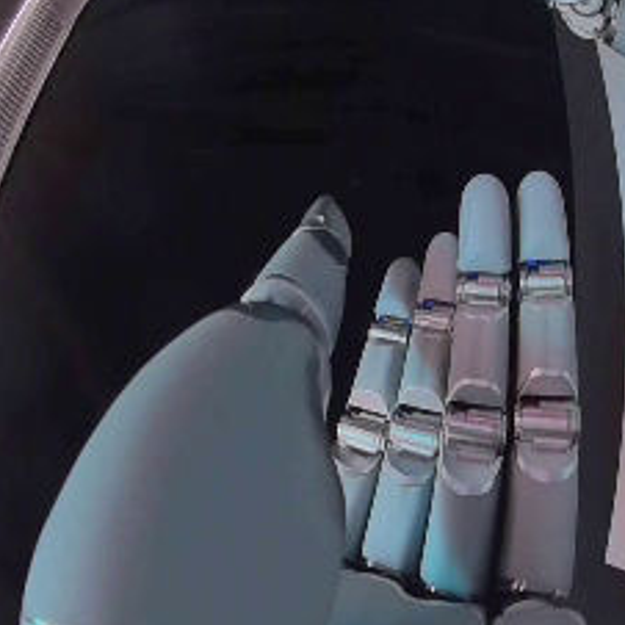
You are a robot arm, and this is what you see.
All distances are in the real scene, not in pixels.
The segment joining the point at [29, 156] and the point at [12, 87] has a length of 371 millimetres.
The distance from the camera to the point at [34, 73] is 1169 millimetres.
Measured from the camera, the point at [29, 156] is 1036 millimetres away.
The 3D distance between the point at [48, 330] and the point at [73, 45] comes to 978 millimetres.
